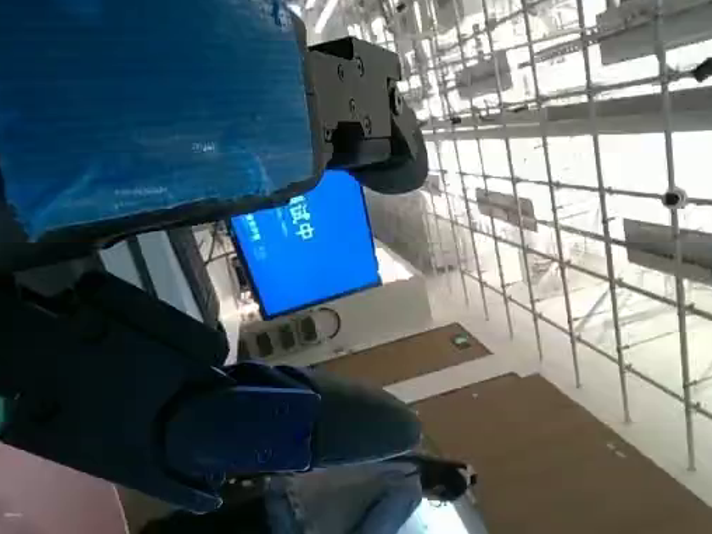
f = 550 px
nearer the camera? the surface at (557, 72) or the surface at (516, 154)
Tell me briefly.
Closer: the surface at (557, 72)

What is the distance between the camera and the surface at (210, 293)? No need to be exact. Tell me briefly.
Looks like 4 ft.

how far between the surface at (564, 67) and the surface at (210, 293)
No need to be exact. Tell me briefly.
About 10 ft apart.

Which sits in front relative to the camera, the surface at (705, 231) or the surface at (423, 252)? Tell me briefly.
The surface at (705, 231).

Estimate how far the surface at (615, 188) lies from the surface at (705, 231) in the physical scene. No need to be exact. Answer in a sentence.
It's about 2 ft.

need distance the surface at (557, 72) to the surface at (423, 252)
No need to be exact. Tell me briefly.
About 8 ft.

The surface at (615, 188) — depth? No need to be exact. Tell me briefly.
About 11 ft from the camera.

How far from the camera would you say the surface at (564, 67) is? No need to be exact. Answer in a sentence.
I'd estimate 11 ft.

